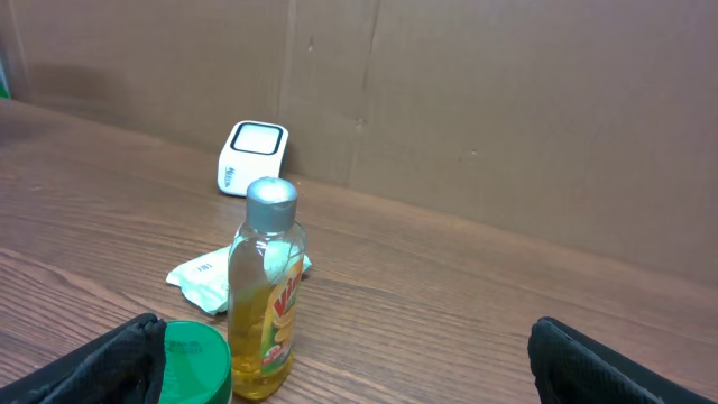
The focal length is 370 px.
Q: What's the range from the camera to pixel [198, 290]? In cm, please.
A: 33.8 cm
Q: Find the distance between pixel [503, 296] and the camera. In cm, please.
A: 43.5 cm
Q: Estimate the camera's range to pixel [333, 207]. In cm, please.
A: 57.8 cm
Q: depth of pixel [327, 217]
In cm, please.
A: 54.7 cm
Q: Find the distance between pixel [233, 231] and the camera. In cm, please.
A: 46.6 cm
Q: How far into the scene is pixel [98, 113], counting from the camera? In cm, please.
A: 77.1 cm
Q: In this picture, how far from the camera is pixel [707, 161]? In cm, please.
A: 50.0 cm
